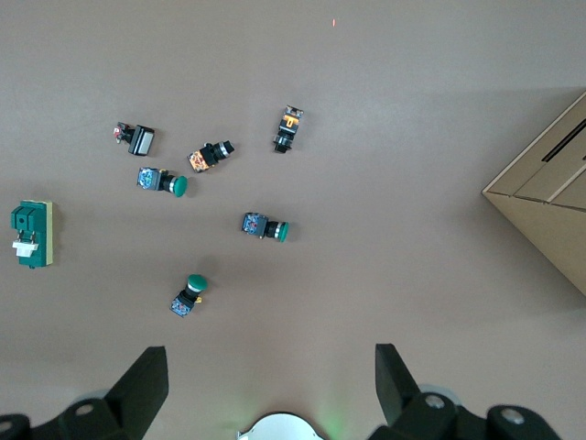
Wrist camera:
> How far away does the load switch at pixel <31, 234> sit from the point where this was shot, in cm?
roughly 63.4 cm
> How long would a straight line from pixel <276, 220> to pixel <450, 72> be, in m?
roughly 0.390 m
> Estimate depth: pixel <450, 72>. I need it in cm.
roughly 59.2 cm
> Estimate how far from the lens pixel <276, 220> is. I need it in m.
roughly 0.649 m
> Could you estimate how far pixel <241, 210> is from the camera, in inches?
roughly 25.5 in
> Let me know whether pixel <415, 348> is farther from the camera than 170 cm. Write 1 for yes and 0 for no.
0
